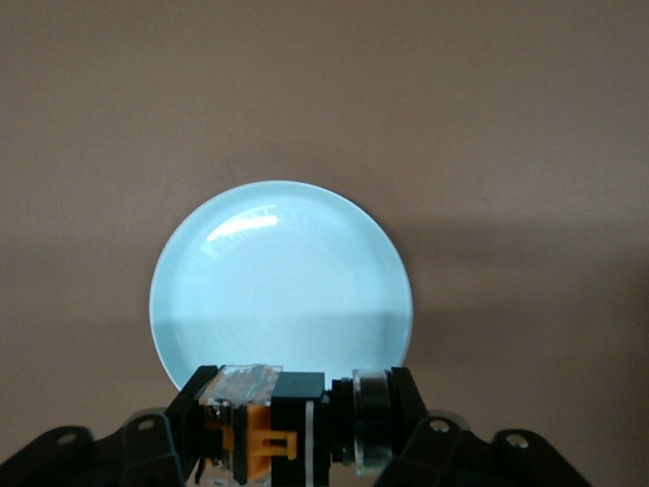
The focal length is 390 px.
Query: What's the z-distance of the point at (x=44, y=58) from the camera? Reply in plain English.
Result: It's roughly 28.6 cm from the lens.
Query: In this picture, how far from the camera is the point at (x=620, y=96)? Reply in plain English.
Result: Roughly 28.7 cm.
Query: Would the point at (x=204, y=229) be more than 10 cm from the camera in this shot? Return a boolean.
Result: True
